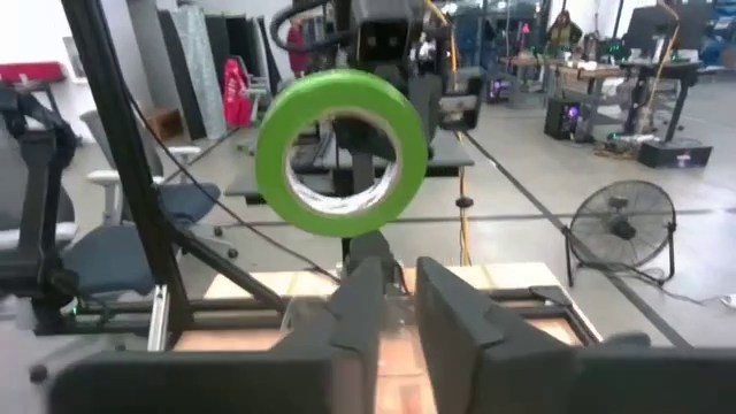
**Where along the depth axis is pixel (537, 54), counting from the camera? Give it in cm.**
~575.9 cm

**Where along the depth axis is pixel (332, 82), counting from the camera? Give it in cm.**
~23.6 cm

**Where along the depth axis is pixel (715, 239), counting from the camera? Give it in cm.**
~251.2 cm

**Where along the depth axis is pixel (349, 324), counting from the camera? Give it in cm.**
~6.5 cm

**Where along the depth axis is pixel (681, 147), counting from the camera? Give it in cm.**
~371.6 cm

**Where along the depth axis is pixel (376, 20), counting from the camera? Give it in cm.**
~29.6 cm

